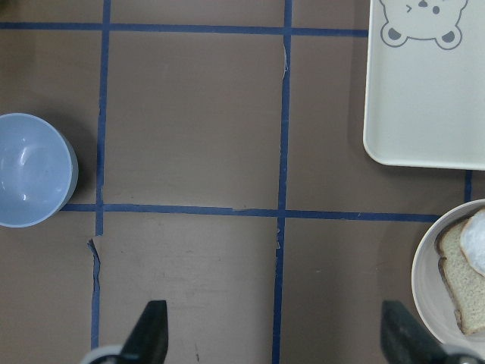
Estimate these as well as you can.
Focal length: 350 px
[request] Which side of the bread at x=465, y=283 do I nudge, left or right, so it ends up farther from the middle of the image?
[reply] left
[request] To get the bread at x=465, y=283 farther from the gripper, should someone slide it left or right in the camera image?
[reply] right
